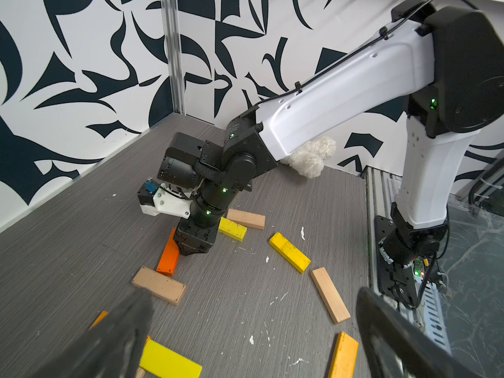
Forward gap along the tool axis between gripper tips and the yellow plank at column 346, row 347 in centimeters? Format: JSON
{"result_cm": 13.1}

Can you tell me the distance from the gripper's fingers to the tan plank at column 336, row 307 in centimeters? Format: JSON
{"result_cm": 37.0}

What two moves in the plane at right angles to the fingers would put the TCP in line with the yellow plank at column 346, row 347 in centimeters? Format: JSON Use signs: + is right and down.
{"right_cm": 16.1, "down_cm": 29.4}

